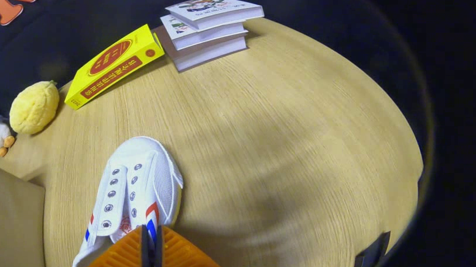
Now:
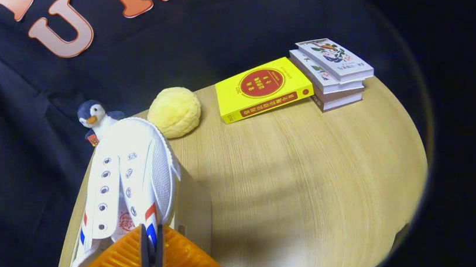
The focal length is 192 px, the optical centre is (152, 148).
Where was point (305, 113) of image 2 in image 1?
[156, 79]
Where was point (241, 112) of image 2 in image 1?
[82, 94]
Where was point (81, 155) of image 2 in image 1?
out of view
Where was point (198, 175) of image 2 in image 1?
[41, 168]
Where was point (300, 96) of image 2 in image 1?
[144, 60]
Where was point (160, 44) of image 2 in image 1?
[32, 42]
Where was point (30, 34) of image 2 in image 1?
out of view
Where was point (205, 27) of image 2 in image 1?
[69, 16]
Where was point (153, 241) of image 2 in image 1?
on the gripper
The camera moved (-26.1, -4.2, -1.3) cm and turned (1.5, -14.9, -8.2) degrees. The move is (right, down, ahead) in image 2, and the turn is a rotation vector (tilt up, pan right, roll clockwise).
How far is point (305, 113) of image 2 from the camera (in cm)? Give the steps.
Same point in image 1: (156, 79)
Lens distortion: too large to triangulate
Estimated depth ~ 36.4 cm
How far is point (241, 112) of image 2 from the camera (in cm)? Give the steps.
Same point in image 1: (82, 94)
Lens distortion: too large to triangulate
Estimated depth ~ 45.7 cm
